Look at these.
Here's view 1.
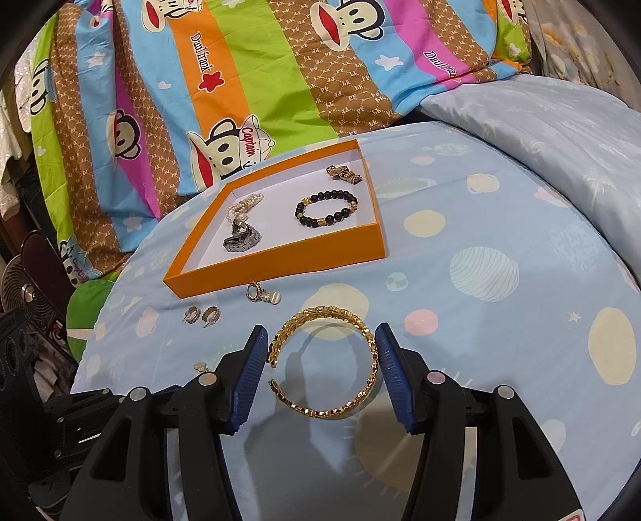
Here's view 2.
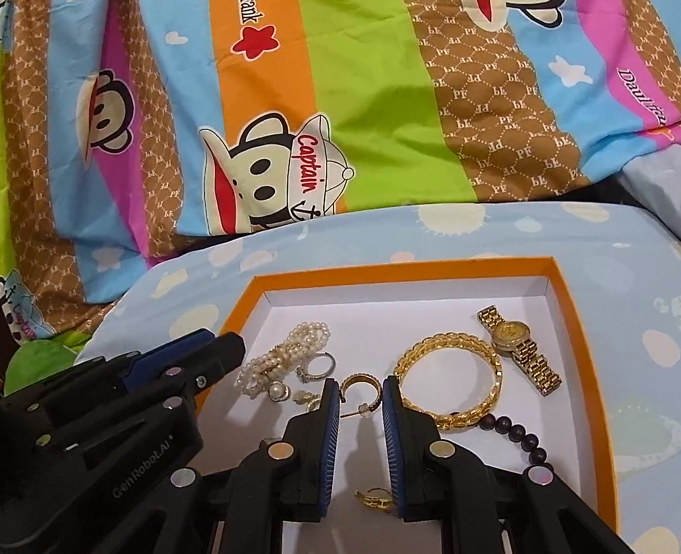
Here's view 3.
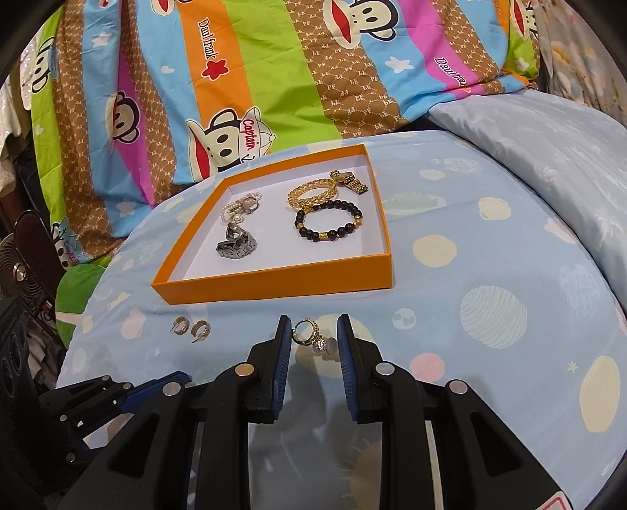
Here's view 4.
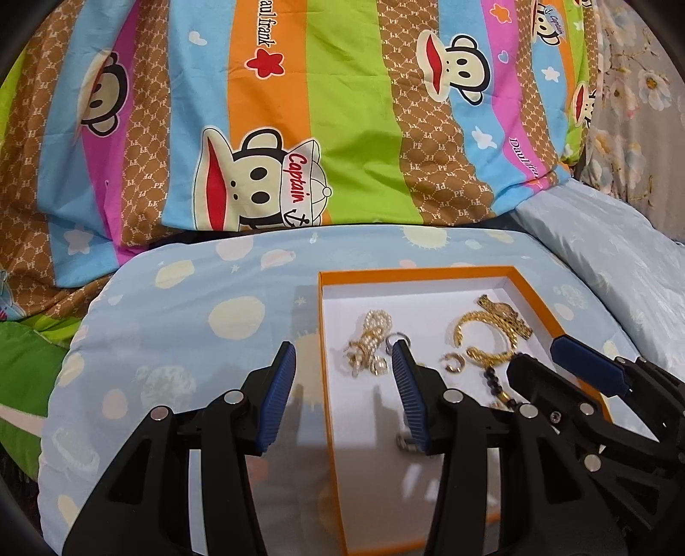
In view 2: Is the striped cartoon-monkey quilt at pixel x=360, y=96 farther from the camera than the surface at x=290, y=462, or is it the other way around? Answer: The striped cartoon-monkey quilt at pixel x=360, y=96, I'd say.
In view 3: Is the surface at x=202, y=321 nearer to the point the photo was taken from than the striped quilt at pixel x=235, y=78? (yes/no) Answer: Yes
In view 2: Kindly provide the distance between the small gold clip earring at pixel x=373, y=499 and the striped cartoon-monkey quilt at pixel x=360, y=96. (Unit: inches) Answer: Estimated: 15.9 inches.
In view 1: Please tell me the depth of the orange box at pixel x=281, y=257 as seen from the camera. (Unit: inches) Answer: About 7.2 inches from the camera.
